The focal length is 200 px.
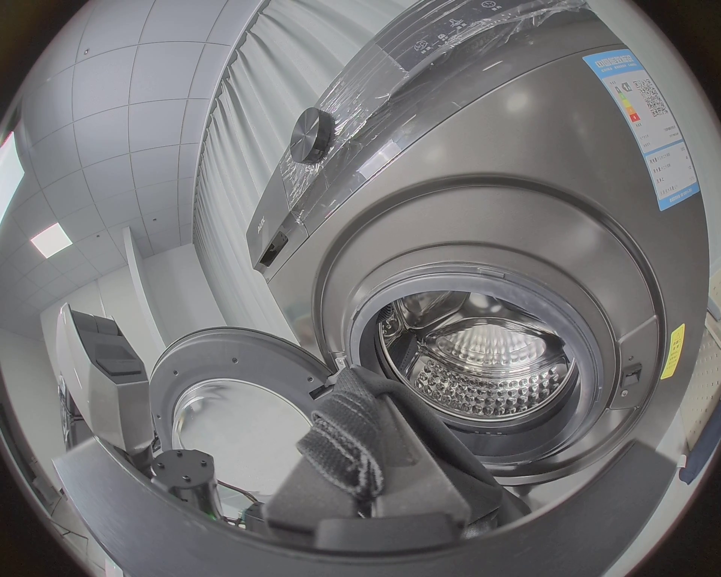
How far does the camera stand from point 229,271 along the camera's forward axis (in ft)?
6.953

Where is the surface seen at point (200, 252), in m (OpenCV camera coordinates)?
(-3.178, -0.699, 3.163)

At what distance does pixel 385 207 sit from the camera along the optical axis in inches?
6.74

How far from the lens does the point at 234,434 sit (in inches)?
10.56

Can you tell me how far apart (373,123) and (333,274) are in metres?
0.181

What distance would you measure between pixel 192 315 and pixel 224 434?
4.020m

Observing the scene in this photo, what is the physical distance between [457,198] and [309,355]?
1.055 feet

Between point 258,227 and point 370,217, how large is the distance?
0.246m

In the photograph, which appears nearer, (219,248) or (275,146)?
(275,146)

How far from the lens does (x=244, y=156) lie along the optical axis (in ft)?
3.602

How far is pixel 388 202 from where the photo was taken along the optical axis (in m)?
0.166

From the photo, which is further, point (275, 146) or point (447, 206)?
point (275, 146)

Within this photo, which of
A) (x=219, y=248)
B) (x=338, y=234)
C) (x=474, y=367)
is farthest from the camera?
(x=219, y=248)

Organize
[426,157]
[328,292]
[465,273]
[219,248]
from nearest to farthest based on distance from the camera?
[426,157] → [465,273] → [328,292] → [219,248]

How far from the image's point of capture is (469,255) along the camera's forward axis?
0.148 metres

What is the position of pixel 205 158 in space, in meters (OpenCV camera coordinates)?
(-1.863, -1.558, 1.676)

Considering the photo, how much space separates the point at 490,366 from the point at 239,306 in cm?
269.7

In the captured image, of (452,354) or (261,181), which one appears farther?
(261,181)

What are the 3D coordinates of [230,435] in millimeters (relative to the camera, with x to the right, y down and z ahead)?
(-244, 276, 267)

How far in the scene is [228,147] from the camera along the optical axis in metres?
1.233

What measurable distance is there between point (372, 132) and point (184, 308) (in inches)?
173.82

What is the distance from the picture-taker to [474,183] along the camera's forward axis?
118 millimetres

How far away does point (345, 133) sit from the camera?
0.486ft
